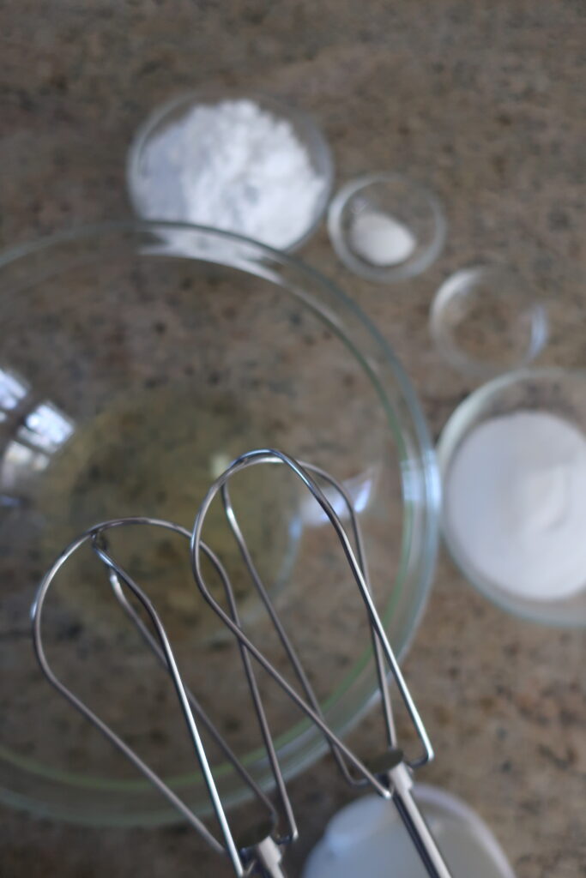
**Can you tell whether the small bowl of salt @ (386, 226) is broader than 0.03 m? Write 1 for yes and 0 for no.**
1

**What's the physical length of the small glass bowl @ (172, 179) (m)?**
0.10 m

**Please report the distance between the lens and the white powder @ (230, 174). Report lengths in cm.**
54 cm

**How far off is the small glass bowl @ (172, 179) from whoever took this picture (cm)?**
54 cm

